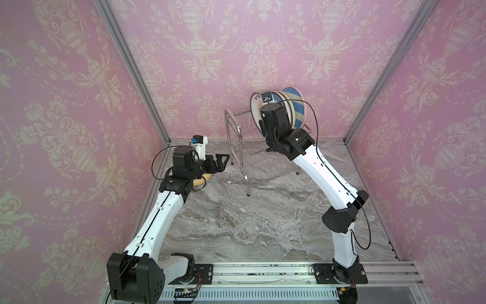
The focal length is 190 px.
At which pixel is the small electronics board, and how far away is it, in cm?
(183, 293), 74.6 cm
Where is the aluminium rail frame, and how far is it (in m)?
(279, 283), 0.742 m
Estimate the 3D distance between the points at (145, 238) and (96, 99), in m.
0.58
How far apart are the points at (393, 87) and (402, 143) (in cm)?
27.6
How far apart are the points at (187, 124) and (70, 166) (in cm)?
66.4
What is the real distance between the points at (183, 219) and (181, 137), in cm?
58.5
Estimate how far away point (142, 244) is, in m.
0.42
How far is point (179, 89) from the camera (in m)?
1.00
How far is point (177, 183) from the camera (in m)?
0.56
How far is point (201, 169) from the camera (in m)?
0.67
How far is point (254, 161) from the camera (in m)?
1.06
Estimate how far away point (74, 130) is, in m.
0.61
